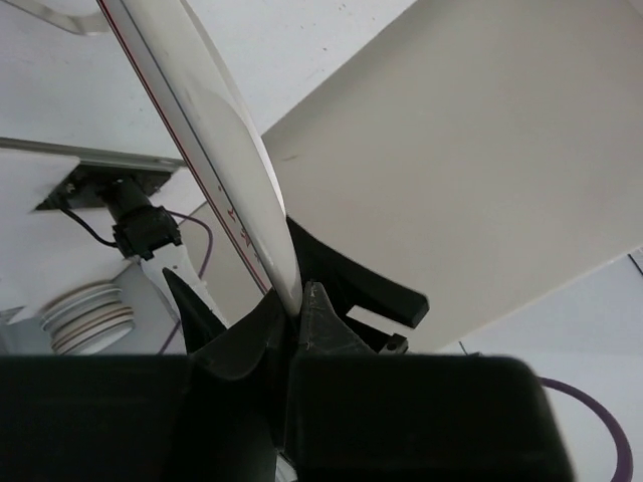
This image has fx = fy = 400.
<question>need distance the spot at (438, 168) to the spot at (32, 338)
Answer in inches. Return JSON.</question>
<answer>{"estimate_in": 43.6}</answer>
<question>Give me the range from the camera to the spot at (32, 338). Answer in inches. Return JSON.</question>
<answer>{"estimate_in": 41.1}</answer>
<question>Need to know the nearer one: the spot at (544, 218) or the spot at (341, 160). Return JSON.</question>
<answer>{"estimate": "spot at (544, 218)"}</answer>
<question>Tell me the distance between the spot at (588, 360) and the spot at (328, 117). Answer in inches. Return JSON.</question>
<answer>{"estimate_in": 31.8}</answer>
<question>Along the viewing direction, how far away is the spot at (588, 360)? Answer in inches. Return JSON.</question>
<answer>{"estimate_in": 35.4}</answer>
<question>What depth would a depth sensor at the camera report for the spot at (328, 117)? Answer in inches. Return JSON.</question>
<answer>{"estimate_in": 32.0}</answer>
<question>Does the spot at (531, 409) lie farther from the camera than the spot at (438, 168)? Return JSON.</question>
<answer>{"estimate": false}</answer>
